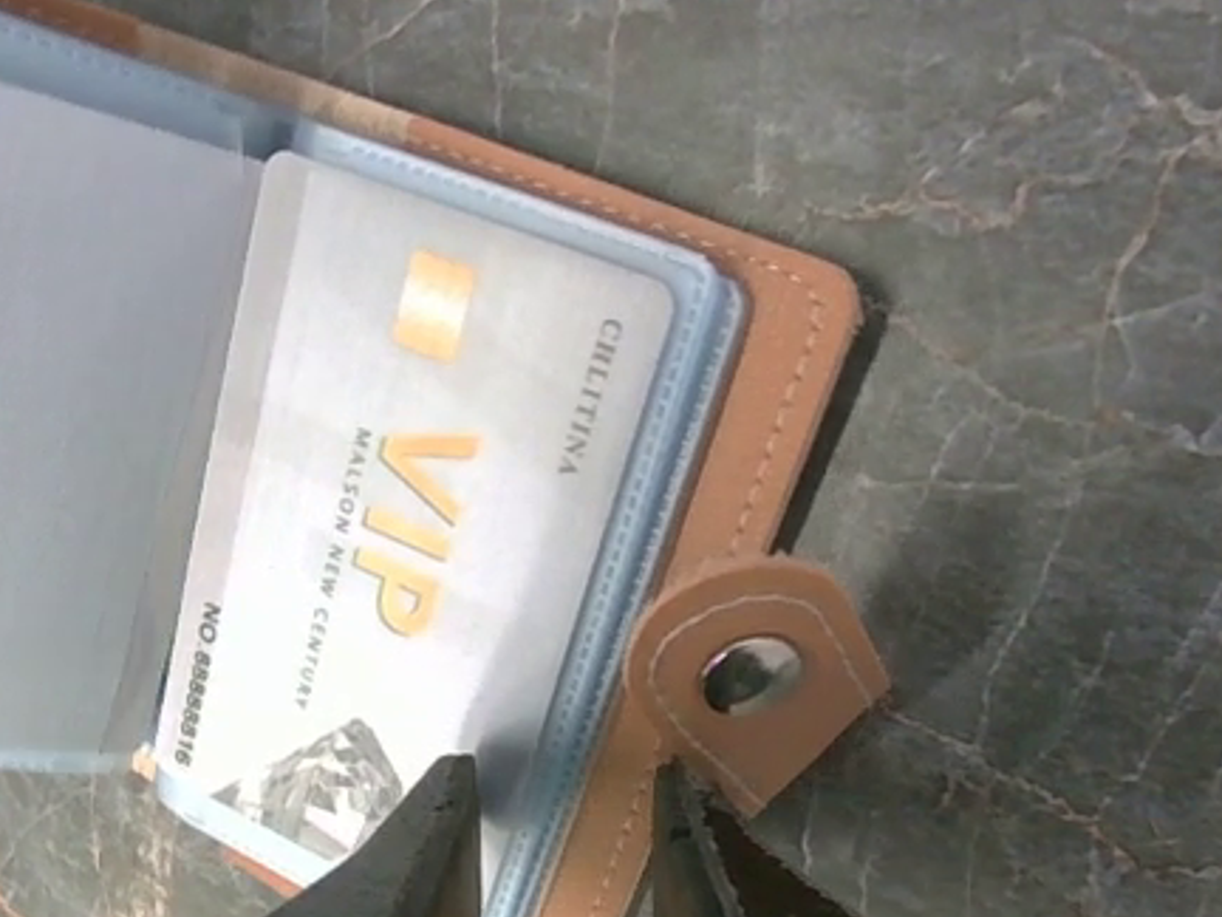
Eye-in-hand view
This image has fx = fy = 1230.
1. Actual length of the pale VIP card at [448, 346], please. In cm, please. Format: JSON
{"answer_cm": 9.0}
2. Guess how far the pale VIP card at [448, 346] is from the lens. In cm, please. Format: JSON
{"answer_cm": 14.2}
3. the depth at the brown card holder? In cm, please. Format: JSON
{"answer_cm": 13.4}
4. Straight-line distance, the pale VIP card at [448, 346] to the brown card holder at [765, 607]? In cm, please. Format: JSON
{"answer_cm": 4.8}
